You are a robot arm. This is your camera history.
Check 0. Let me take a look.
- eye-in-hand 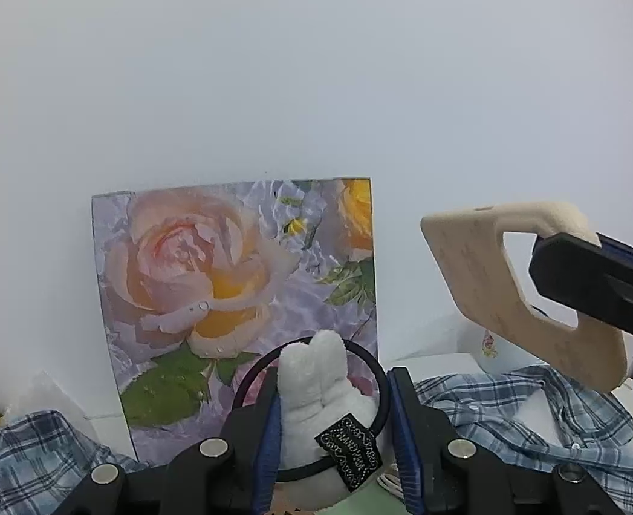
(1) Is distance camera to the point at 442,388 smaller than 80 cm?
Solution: Yes.
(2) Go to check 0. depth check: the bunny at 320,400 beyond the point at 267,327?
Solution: No.
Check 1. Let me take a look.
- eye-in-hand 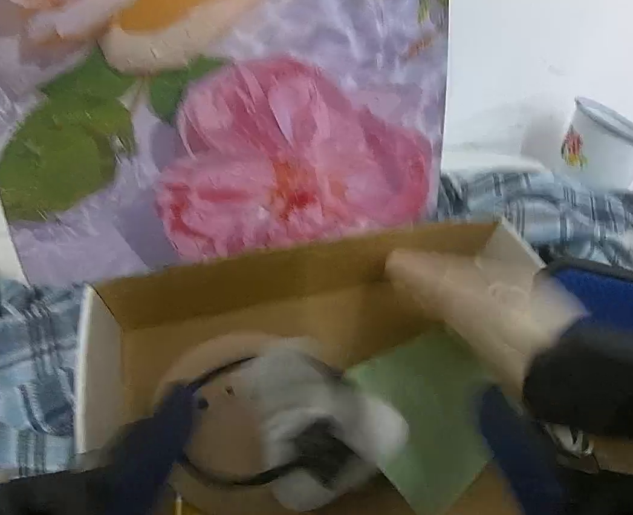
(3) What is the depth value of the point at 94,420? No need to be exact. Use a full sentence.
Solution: From the viewpoint of this photo, the point at 94,420 is 12 cm away.
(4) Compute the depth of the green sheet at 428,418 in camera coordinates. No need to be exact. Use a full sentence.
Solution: In this image, the depth of the green sheet at 428,418 is roughly 14 cm.
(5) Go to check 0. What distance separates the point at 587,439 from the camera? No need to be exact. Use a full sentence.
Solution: The point at 587,439 has a depth from the camera of 36 cm.
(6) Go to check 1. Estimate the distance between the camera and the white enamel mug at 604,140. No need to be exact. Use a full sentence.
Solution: The camera sees the white enamel mug at 604,140 at a depth of 29 cm.
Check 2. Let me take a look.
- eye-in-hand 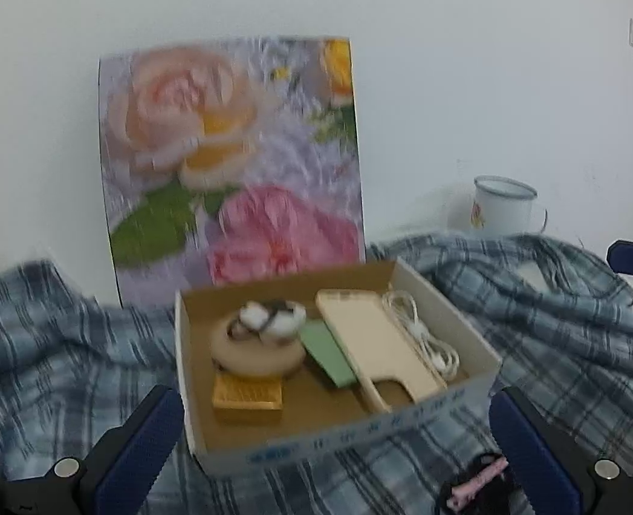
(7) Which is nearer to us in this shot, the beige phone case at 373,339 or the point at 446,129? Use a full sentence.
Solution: Between the beige phone case at 373,339 and the point at 446,129, the lens is nearest to the beige phone case at 373,339.
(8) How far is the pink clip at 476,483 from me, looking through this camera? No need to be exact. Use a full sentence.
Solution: From the viewpoint of this photo, the pink clip at 476,483 is 19 cm away.
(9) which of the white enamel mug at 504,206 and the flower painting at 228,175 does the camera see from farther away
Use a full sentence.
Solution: Checking the white enamel mug at 504,206 against the flower painting at 228,175, the farther from the camera turns out to be the white enamel mug.
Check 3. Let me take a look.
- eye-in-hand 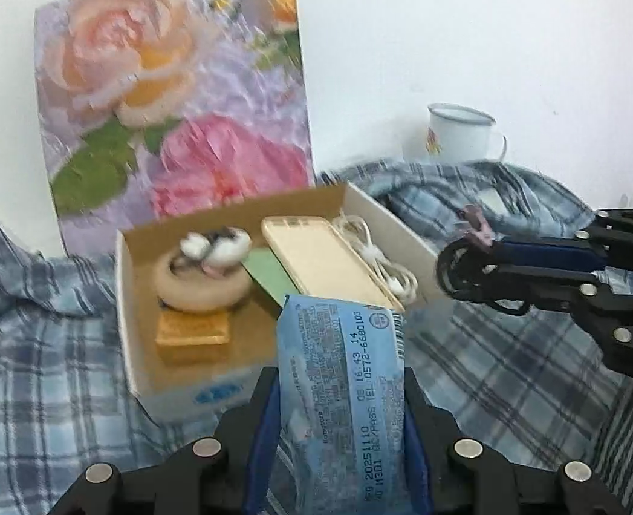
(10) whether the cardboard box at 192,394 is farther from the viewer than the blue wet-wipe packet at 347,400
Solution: Yes.
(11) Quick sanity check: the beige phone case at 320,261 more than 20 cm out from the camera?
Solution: Yes.
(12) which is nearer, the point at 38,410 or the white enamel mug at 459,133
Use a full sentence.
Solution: Comparing how far the point at 38,410 and the white enamel mug at 459,133 are from the camera, the nearer is the point at 38,410.
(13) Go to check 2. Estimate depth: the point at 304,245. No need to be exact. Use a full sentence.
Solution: The image puts the point at 304,245 at a depth of 43 cm.
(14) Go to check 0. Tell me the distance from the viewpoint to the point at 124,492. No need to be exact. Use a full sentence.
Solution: The point at 124,492 lies at roughly 6 cm from the camera.
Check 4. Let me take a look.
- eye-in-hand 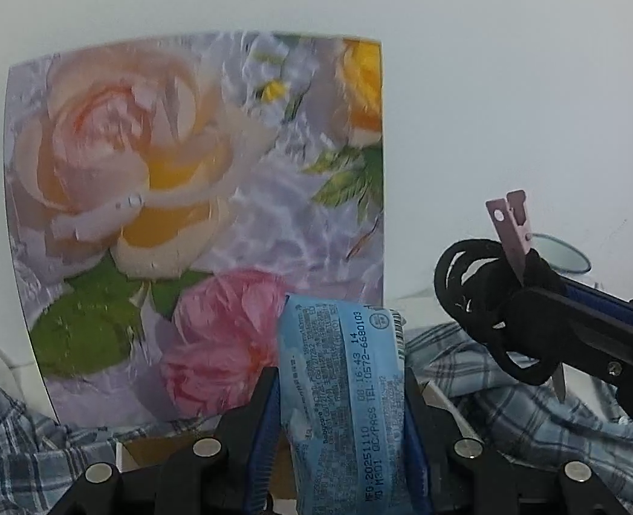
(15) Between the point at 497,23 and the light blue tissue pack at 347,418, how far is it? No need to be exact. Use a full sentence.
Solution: The distance from the light blue tissue pack at 347,418 to the point at 497,23 is 46 cm.
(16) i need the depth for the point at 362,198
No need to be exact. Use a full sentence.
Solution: Relative to the camera, the point at 362,198 sits at a depth of 29 cm.
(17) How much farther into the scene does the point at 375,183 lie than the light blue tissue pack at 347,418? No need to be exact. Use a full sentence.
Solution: In this image, the point at 375,183 is behind the light blue tissue pack at 347,418 by roughly 20 cm.
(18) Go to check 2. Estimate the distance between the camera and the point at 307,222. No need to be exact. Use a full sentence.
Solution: From where the picture was taken, the point at 307,222 is about 43 cm away.
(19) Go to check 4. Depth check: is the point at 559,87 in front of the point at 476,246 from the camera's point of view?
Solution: No.
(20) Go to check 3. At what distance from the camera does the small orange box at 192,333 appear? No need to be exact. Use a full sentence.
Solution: The distance between the lens and the small orange box at 192,333 is 24 cm.
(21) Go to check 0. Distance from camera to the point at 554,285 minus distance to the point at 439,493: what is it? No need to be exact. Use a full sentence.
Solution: Relative to the camera, the point at 554,285 is deeper than the point at 439,493 by 2 cm.
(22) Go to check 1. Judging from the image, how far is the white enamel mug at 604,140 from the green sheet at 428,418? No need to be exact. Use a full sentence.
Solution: The 3D distance between the white enamel mug at 604,140 and the green sheet at 428,418 comes to 35 cm.
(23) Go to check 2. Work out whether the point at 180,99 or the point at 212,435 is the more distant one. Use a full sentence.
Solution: Of the point at 180,99 and the point at 212,435, the more distant from the viewpoint is the point at 180,99.
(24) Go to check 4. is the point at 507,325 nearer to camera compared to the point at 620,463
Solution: Yes.
